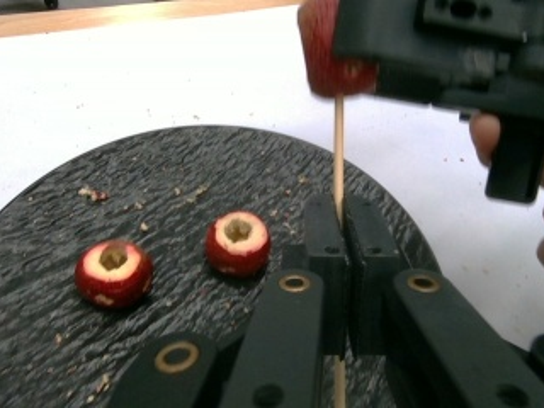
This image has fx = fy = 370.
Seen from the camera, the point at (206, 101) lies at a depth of 0.293 m.
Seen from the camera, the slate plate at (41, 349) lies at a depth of 0.143 m.
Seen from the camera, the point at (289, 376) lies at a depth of 0.050 m.
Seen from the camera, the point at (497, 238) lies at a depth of 0.229 m.
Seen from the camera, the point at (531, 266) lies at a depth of 0.216 m.
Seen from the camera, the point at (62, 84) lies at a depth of 0.284 m.
